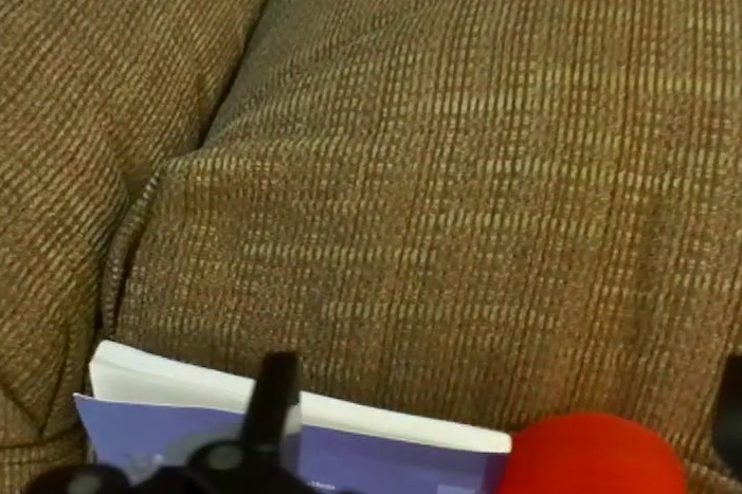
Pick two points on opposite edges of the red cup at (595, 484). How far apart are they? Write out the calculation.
Physical size ≈ 6.7 cm
Endpoints: (500, 484), (687, 484)
Size in pixels = 687 - 500 = 187 px
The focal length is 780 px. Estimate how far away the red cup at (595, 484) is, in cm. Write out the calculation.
Depth = focal length · physical size / size in pixels = 780 · 6.7 / 187 = 27.9 cm
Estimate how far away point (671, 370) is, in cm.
28.9
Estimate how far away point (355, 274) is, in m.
0.30
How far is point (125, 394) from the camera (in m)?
0.28
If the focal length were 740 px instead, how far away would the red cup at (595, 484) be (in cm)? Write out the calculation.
Depth = focal length · physical size / size in pixels = 740 · 6.7 / 187 = 26.5 cm
